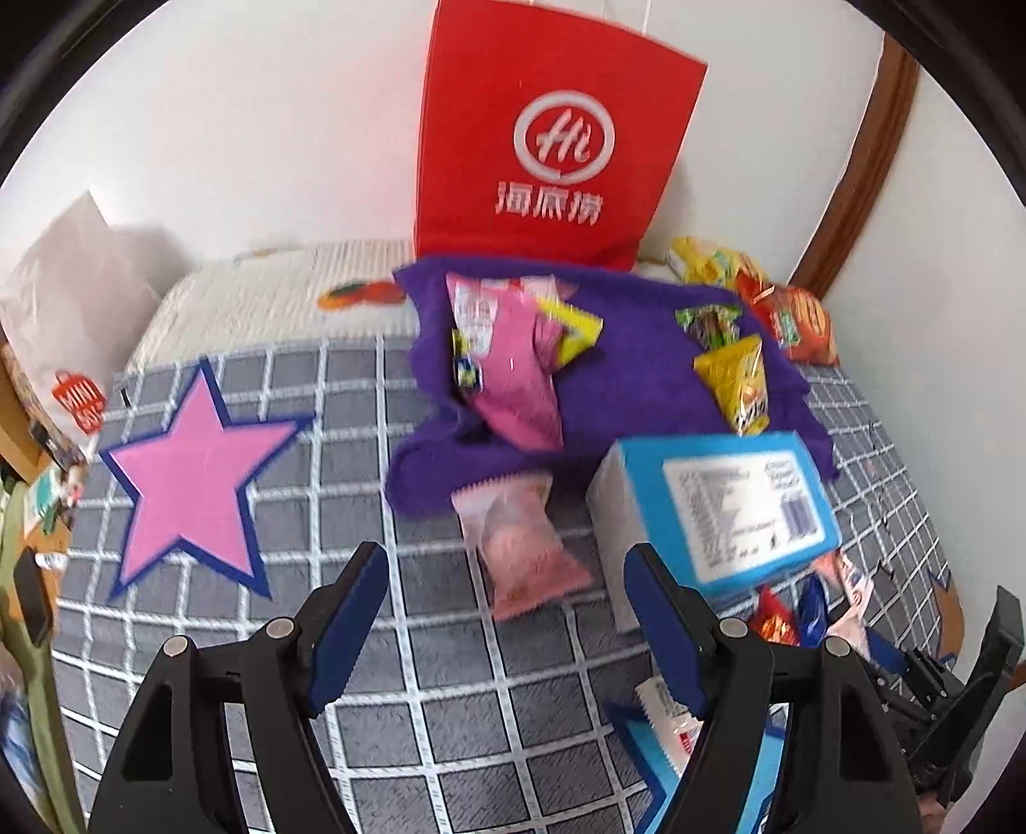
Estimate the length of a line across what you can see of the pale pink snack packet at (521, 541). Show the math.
Physical span: about 6.7 cm
Opposite edges: (499, 479), (544, 603)
Span in the image = sqrt((544 - 499)^2 + (603 - 479)^2) = 132 px
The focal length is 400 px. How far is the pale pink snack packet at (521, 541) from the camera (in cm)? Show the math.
Depth = focal length * physical span / span in the image = 400 * 6.7 / 132 = 20.3 cm
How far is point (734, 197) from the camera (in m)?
0.421
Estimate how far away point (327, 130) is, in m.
0.269
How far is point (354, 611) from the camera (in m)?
0.085
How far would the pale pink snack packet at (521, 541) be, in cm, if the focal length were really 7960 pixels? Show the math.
Depth = focal length * physical span / span in the image = 7960 * 6.7 / 132 = 404.0 cm
